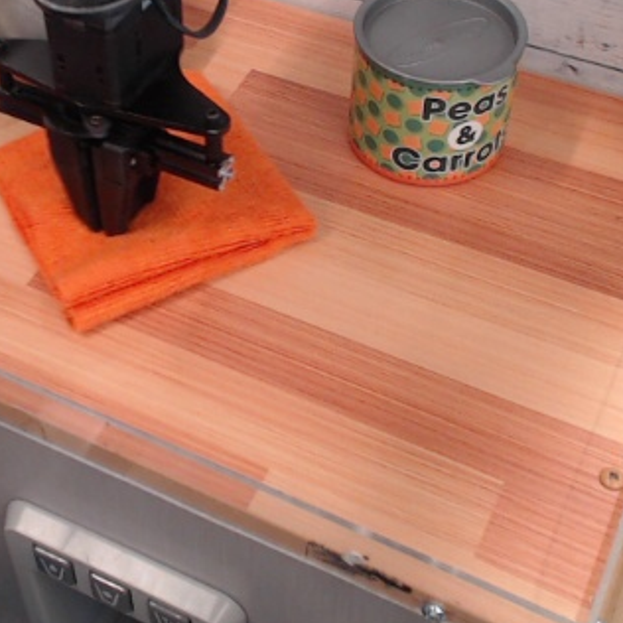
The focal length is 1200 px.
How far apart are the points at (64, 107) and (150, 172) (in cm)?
4.1
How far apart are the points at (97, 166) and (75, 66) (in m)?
0.059
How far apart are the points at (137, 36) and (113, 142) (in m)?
0.043
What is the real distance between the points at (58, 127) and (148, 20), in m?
0.055
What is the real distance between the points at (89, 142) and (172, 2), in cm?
6.4
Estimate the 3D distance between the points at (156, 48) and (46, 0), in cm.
5.2
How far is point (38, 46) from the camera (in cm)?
44.9
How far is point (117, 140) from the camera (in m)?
0.435
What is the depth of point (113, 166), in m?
0.436
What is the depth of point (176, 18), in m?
0.434
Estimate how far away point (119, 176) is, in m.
0.438
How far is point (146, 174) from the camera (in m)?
0.435
